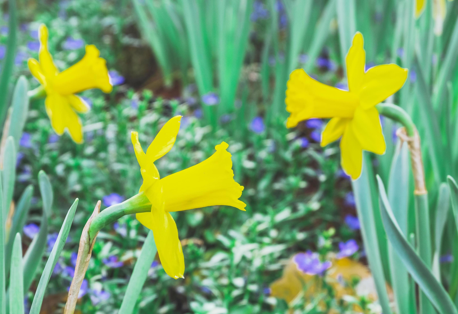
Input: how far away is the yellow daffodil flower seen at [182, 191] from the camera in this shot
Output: about 296 millimetres
